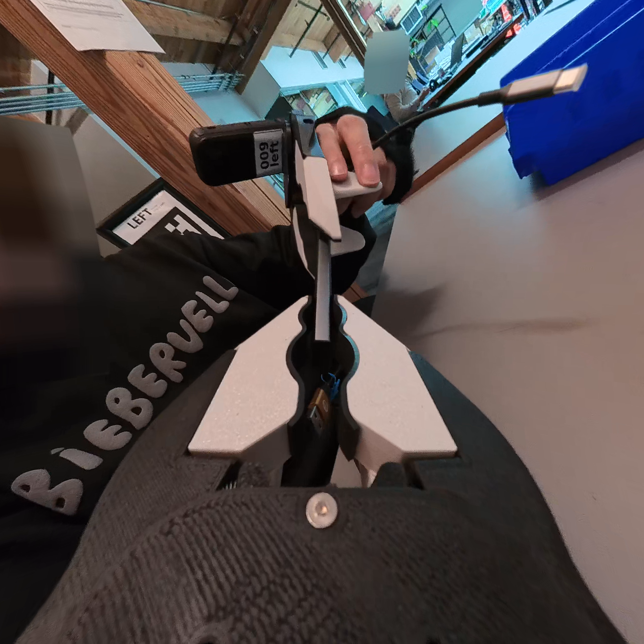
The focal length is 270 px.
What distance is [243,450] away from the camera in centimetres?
6.3

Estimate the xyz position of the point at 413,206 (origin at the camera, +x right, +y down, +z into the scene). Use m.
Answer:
(0.213, -0.269, 0.628)

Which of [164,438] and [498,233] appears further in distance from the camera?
[498,233]

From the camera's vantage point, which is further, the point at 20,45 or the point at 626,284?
the point at 20,45

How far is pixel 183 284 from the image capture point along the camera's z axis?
0.41 metres

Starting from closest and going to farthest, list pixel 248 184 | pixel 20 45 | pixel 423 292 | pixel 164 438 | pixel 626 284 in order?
pixel 164 438, pixel 626 284, pixel 423 292, pixel 248 184, pixel 20 45

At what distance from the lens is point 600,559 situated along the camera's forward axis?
11.3 cm

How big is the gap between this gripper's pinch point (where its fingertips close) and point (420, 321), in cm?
19.5

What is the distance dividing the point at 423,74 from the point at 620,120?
203.78 inches

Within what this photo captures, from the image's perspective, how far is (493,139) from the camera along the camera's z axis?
563mm

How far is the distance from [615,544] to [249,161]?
0.34 m

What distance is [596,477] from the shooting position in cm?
13.0

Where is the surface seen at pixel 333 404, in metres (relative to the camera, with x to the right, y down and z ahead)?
(0.016, 0.107, 0.352)

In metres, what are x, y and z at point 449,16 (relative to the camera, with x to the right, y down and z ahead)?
(1.966, -4.710, 4.162)

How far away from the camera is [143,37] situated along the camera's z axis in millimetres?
750

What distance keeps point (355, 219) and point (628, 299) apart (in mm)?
216

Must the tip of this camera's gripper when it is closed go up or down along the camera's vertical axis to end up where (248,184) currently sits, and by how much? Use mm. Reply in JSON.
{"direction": "up", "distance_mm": 413}

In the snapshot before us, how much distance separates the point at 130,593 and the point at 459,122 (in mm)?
1076

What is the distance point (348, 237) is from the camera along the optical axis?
239 mm

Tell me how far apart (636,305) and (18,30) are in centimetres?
127.3

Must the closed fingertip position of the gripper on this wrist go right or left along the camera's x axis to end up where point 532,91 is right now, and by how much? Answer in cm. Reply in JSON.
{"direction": "right", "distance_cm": 9.0}

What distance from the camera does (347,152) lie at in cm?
21.9

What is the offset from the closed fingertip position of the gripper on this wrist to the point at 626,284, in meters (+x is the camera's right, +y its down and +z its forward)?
(0.204, -0.011, 0.028)

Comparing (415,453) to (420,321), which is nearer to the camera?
(415,453)

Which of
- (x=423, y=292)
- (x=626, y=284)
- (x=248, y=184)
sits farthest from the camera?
(x=248, y=184)

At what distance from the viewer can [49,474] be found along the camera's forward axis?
0.819 feet

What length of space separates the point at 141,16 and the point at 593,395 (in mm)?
4626
